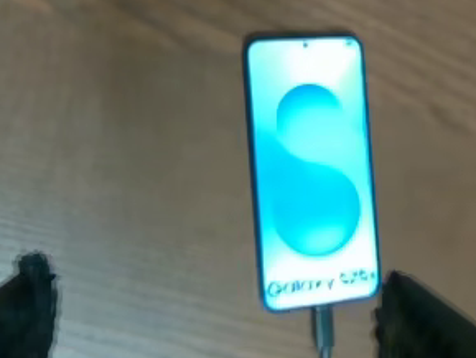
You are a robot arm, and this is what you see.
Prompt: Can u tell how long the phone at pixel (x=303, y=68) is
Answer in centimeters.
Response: 15.8 cm.

